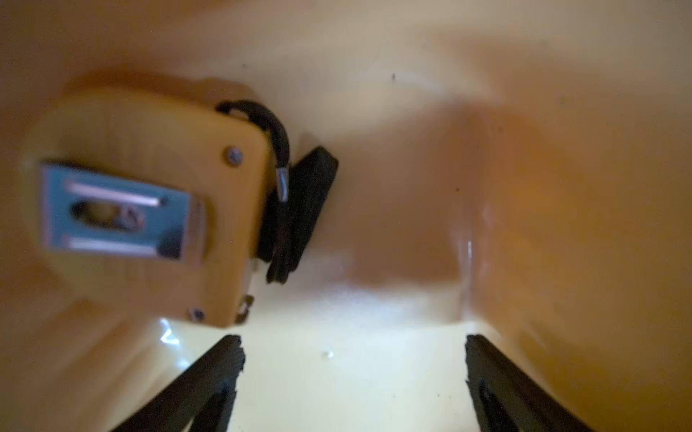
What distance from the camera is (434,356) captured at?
11.4 centimetres

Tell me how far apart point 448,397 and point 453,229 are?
8.9 cm

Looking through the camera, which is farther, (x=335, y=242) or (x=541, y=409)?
(x=335, y=242)

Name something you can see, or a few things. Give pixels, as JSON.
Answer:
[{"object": "yellow tape measure", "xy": [139, 201]}]

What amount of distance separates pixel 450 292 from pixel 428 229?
30mm

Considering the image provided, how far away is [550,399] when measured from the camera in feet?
0.21

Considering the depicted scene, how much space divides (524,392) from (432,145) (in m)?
0.07

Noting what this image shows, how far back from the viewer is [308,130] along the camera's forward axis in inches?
3.10

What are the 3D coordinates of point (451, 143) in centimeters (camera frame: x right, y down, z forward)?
(3.4, -2.1, 8.0)

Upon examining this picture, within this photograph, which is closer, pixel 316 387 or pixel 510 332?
pixel 510 332

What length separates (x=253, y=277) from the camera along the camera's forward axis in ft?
0.33

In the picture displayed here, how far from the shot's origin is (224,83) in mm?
74

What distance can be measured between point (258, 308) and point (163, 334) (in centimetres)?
4.9

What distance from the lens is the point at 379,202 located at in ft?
0.29

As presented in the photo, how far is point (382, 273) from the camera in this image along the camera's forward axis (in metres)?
0.10

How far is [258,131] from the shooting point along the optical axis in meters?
0.07

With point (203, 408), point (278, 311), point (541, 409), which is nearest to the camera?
point (541, 409)

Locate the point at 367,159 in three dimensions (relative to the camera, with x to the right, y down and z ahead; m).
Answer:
(0.007, -0.016, 0.082)
